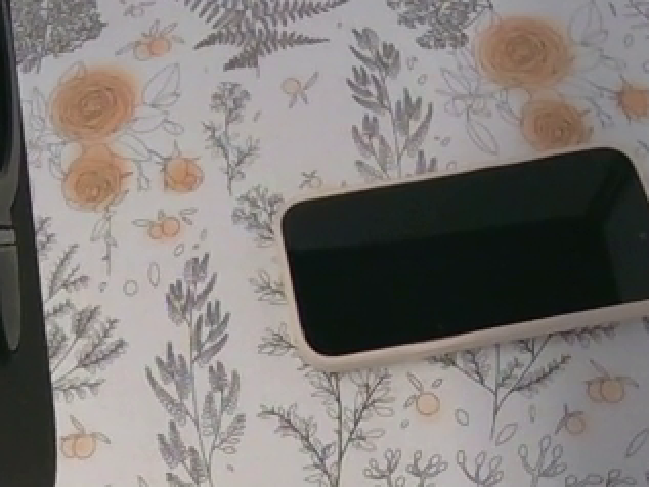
Hey, which is nearer the camera, pixel x=310, y=344 or pixel x=193, y=103?
Options: pixel x=310, y=344 | pixel x=193, y=103
Answer:
pixel x=310, y=344
Hey, which is nearer the camera, pixel x=91, y=64 or pixel x=435, y=428?
Options: pixel x=435, y=428 | pixel x=91, y=64
Answer:
pixel x=435, y=428
How far back from the lens is pixel x=639, y=217?
Options: 21.8 cm | 36.2 cm
Answer:
36.2 cm
Compute the depth of pixel x=220, y=172 in camera coordinates.
Options: 38.8 cm | 19.5 cm
Answer:
38.8 cm
Checking: how far is pixel x=469, y=207 from my camera right now?
Options: 22.0 cm | 36.4 cm
Answer:
36.4 cm
Tell me the distance between pixel x=435, y=428 and pixel x=469, y=207.
Options: 15.2 cm | 9.1 cm
Answer:
9.1 cm
How far is pixel x=91, y=64 located from pixel x=220, y=172?
Options: 14.7 cm | 8.8 cm
Answer:
8.8 cm
What is the distance between pixel x=193, y=103 and pixel x=639, y=217, measured point to point?
Options: 43.1 cm | 8.9 cm | 19.6 cm | 4.1 cm
Answer:
19.6 cm
